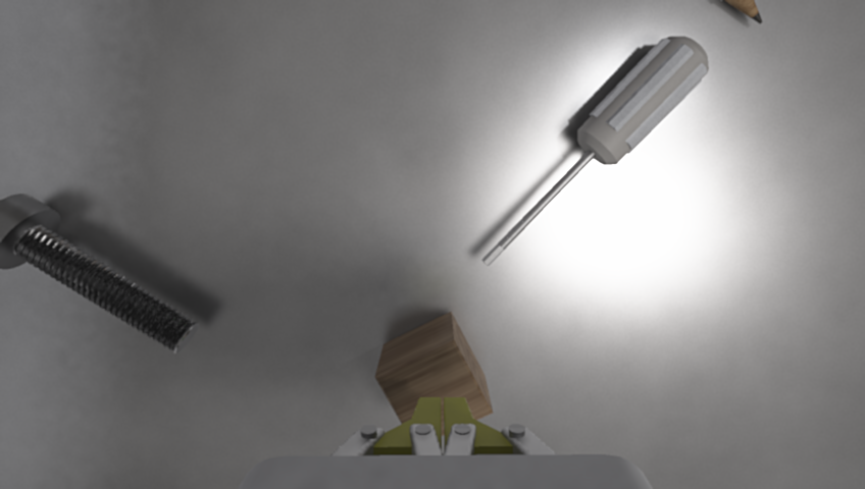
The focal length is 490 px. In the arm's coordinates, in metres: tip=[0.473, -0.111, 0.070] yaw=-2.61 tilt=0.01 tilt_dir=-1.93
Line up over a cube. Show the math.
Cube: pixel (431, 369)
Spot straight below the gripper: (441, 369)
Offset right in the image ~ -0.004 m
Offset up in the image ~ 0.000 m
Image right, in the arm's axes = (cos(yaw), sin(yaw)) = (cos(-2.61), sin(-2.61)) = (-0.862, -0.507)
Image up, in the arm's axes = (-sin(yaw), cos(yaw)) = (0.507, -0.862)
Move = offset right * image right + offset up * image up = -0.004 * (-0.862, -0.507) + 0.000 * (0.507, -0.862) = (0.003, 0.002) m
Target = tip + move = (0.473, -0.111) + (0.003, 0.002) = (0.476, -0.109) m
Distance to move = sqrt(0.003**2 + 0.002**2) = 0.004 m
Already lined up (within 0.02 m)? 0.004 < 0.02, so yes
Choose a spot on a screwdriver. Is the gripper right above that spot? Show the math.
Screwdriver: pixel (627, 116)
Spot straight below the gripper: (441, 369)
Offset right in the image ~ 0.073 m
Offset up in the image ~ 0.098 m
Image right, in the arm's axes = (cos(yaw), sin(yaw)) = (cos(-2.61), sin(-2.61)) = (-0.862, -0.507)
Image up, in the arm's axes = (-sin(yaw), cos(yaw)) = (0.507, -0.862)
Move = offset right * image right + offset up * image up = 0.073 * (-0.862, -0.507) + 0.098 * (0.507, -0.862) = (-0.013, -0.121) m
Target = tip + move = (0.473, -0.111) + (-0.013, -0.121) = (0.460, -0.232) m
Distance to move = sqrt((-0.013)**2 + (-0.121)**2) = 0.122 m
Lined up (within 0.02 m)? 0.122 >= 0.02, so no
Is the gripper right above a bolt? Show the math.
Bolt: pixel (84, 272)
Spot straight below the gripper: (441, 369)
Offset right in the image ~ -0.149 m
Offset up in the image ~ 0.037 m
Image right, in the arm's axes = (cos(yaw), sin(yaw)) = (cos(-2.61), sin(-2.61)) = (-0.862, -0.507)
Image up, in the arm's axes = (-sin(yaw), cos(yaw)) = (0.507, -0.862)
Move = offset right * image right + offset up * image up = -0.149 * (-0.862, -0.507) + 0.037 * (0.507, -0.862) = (0.147, 0.044) m
Target = tip + move = (0.473, -0.111) + (0.147, 0.044) = (0.620, -0.067) m
Distance to move = sqrt(0.147**2 + 0.044**2) = 0.153 m
Lined up (within 0.02 m)? 0.153 >= 0.02, so no
